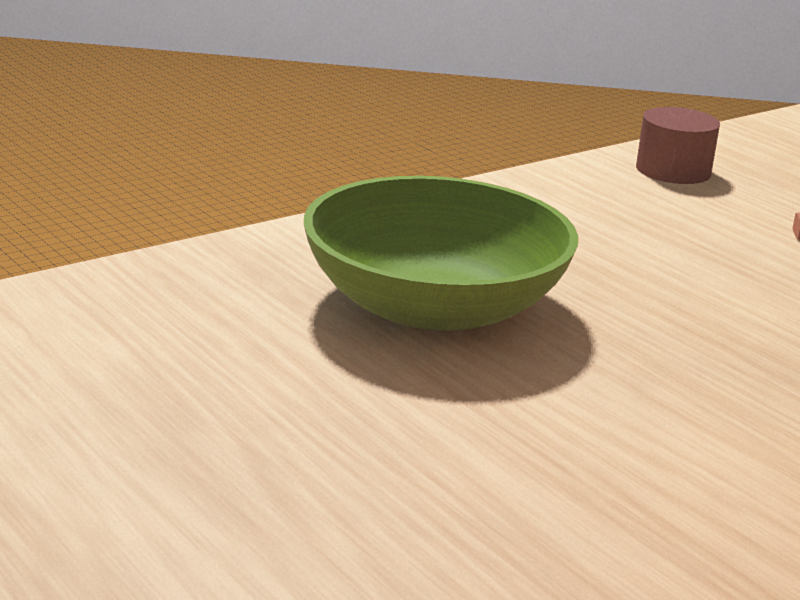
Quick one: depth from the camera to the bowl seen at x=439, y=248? It's 51.7 cm away.
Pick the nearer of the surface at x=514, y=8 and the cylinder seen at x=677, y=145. The cylinder seen at x=677, y=145 is nearer the lens.
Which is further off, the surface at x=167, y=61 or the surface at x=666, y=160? That's the surface at x=167, y=61.
